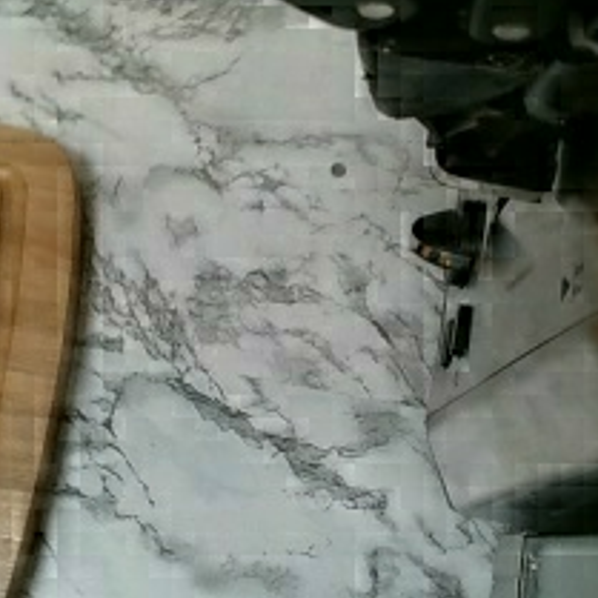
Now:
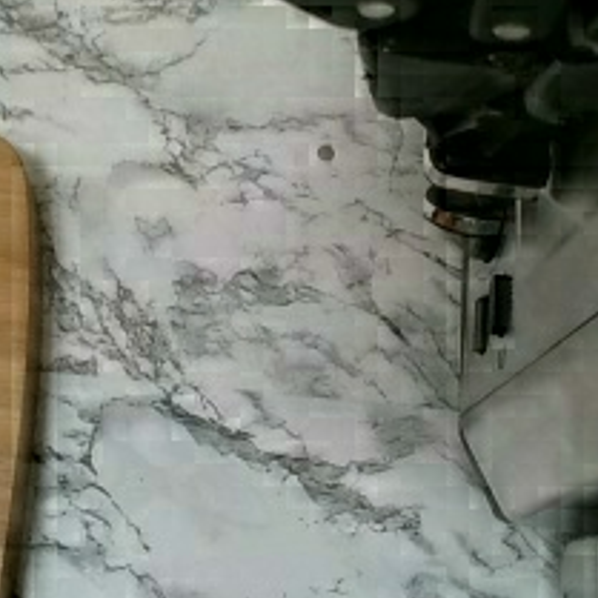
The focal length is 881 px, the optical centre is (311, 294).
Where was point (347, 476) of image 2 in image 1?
[328, 458]
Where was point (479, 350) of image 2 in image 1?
[444, 364]
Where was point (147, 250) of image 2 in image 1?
[173, 246]
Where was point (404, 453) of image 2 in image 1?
[380, 442]
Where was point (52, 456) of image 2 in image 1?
[79, 417]
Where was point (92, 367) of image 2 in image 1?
[119, 345]
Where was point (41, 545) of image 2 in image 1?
[64, 491]
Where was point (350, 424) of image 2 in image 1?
[335, 414]
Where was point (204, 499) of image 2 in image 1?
[204, 466]
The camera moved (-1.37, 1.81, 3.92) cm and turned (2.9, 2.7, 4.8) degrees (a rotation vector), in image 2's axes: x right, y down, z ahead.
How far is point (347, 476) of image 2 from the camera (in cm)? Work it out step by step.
Match in image 1: (328, 458)
Lens distortion: small
Without the rotation = (328, 458) rotated by (-2.9, -2.7, -4.8) degrees = (302, 504)
Disparity in x = 302 − 347 = -45 px
Pixels from centre = 302 − 311 = -9 px
Depth = (focal length × move right − pixels from centre × move ahead) / disparity = (881 × (-1.37) − (-9) × 3.92) / (-45) = (-1206.97 − (-35.28)) / (-45) = -1171.69 / (-45) = 26.0 cm
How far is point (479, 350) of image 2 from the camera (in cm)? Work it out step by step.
Match in image 1: (444, 364)
Lens distortion: small
Without the rotation = (444, 364) rotated by (-2.9, -2.7, -4.8) degrees = (410, 399)
Disparity in x = 410 − 479 = -69 px
Pixels from centre = 410 − 311 = 99 px
Depth = (focal length × move right − pixels from centre × move ahead) / disparity = (881 × (-1.37) − 99 × 3.92) / (-69) = (-1206.97 − 388.08) / (-69) = -1595.05 / (-69) = 23.1 cm
